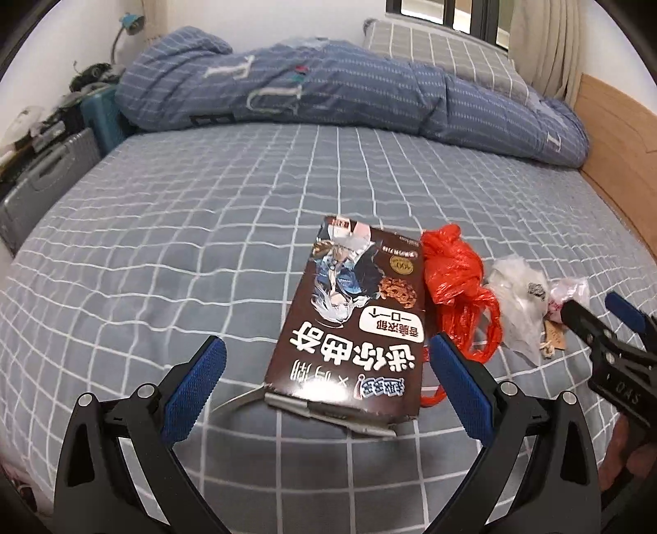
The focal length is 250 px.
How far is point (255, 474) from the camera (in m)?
0.116
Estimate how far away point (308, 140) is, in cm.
52.2
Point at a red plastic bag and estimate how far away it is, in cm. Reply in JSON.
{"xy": [452, 268], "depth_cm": 17.4}
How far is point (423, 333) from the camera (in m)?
0.153
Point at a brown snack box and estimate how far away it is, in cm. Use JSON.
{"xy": [348, 353], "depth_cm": 14.0}
